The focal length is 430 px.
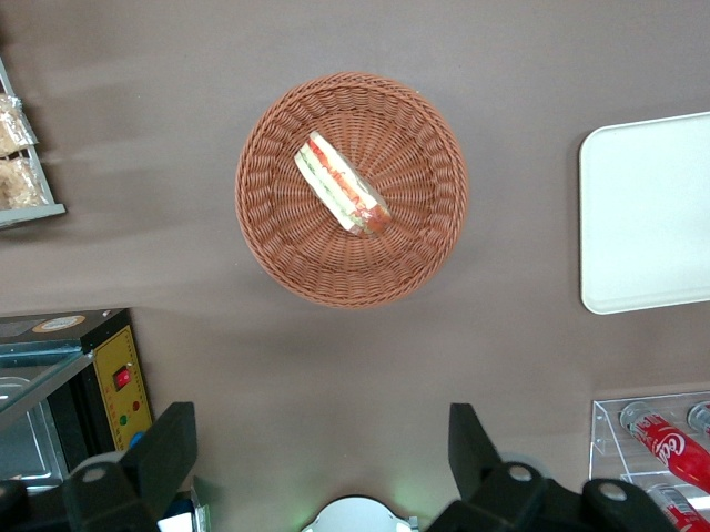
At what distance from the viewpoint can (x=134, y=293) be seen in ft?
2.065

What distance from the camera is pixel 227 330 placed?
0.644 metres

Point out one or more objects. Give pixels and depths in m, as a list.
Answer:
- basket [279,237]: 0.589 m
- sandwich [341,183]: 0.488 m

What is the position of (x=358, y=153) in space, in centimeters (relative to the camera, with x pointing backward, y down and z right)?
(-56.3, -15.5, 0.1)

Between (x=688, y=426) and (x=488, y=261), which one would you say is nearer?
(x=488, y=261)

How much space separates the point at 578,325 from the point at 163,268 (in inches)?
24.31

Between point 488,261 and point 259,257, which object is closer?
point 259,257

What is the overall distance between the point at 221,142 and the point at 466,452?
55.0 centimetres

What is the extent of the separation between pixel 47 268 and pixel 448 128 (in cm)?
59.4

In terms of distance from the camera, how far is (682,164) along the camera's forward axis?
1.905ft

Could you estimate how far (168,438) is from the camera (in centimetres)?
12.7

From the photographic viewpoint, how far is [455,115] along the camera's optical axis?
567mm

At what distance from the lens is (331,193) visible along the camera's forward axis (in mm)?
493

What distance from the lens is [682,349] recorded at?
25.64 inches

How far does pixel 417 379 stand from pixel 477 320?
0.424 feet

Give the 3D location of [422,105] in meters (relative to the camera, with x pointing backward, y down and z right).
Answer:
(-0.510, -0.197, 0.076)

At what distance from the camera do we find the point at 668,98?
561mm

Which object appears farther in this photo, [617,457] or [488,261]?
[617,457]
